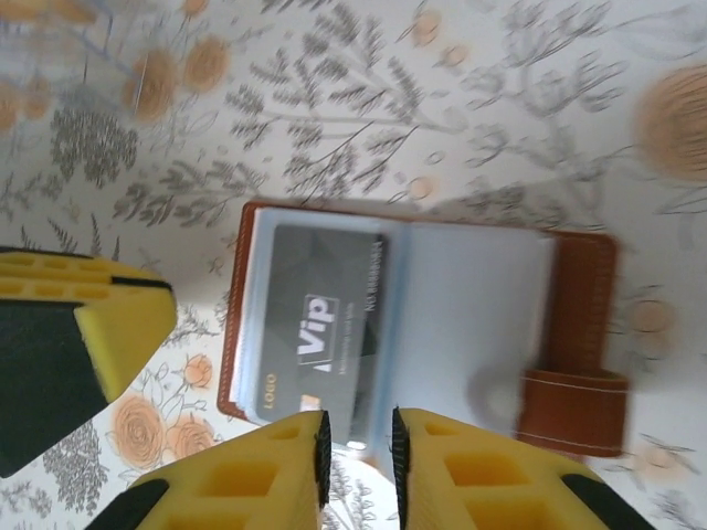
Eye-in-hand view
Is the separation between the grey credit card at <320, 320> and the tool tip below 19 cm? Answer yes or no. yes
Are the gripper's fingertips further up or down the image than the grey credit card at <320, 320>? down
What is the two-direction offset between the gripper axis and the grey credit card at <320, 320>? left: 1.5 cm, then down: 2.4 cm
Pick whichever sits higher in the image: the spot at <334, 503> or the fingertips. the fingertips
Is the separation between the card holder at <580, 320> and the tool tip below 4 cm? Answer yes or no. no
